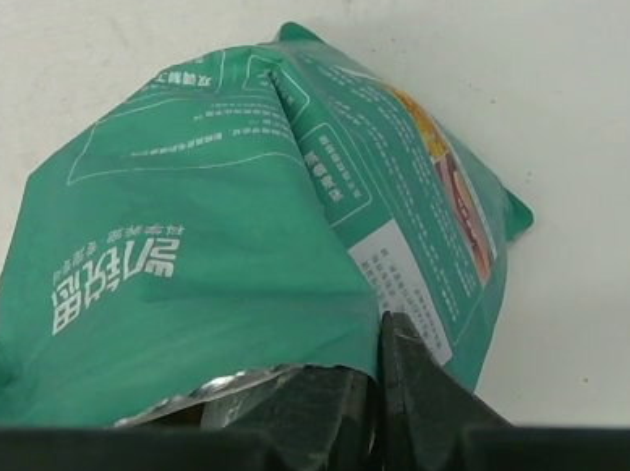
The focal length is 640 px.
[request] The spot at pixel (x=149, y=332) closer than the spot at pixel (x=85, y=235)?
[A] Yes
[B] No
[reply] A
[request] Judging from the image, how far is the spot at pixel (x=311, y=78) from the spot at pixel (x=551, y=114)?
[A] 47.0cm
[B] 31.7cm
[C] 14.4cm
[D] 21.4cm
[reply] B
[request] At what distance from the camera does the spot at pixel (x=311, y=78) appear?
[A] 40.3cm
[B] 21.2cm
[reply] B
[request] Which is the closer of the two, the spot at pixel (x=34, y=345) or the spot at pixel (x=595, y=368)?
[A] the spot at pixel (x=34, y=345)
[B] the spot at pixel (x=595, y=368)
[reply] A
